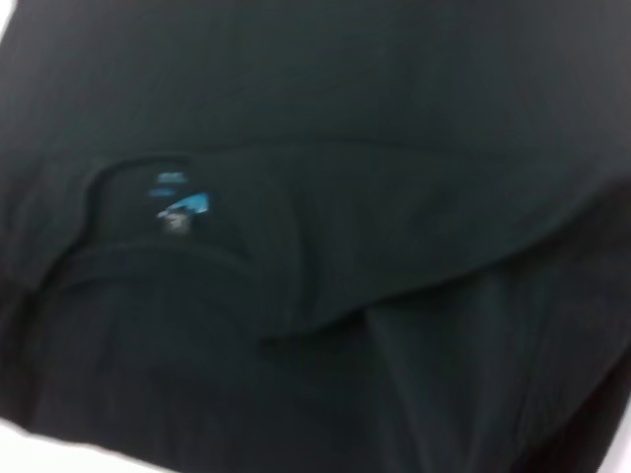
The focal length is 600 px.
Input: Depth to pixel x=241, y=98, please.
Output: That's 0.376 m.
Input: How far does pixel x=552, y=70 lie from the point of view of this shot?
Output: About 0.307 m.
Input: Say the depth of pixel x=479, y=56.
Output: The camera is 0.321 m from pixel x=479, y=56.
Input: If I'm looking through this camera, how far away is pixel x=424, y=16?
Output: Estimated at 0.335 m.
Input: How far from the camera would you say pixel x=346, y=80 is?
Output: Roughly 0.345 m from the viewpoint.
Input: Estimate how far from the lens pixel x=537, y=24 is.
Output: Looks like 0.313 m.
